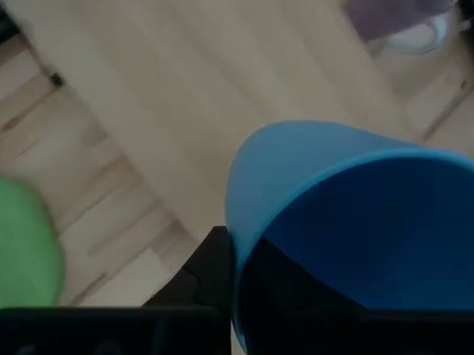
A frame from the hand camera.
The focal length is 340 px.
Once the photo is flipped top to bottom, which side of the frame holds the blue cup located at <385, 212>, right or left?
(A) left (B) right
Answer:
B
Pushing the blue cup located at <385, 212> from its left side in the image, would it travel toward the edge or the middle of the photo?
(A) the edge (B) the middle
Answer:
A
